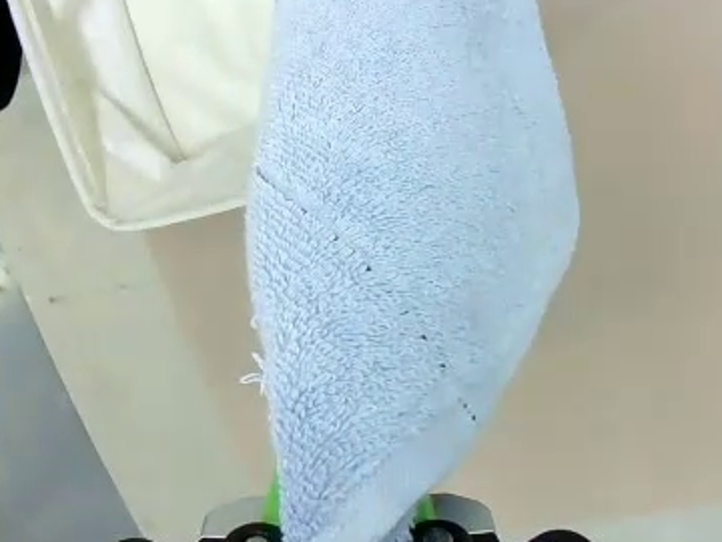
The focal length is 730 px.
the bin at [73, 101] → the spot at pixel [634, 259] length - 414 mm
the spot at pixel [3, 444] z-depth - 2167 mm
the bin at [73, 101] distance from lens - 453 mm
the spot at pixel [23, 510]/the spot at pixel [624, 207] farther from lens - the spot at pixel [23, 510]
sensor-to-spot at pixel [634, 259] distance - 511 mm
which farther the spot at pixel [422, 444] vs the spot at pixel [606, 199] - the spot at pixel [606, 199]
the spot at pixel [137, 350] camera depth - 1801 mm
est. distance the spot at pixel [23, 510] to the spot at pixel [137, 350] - 1034 mm
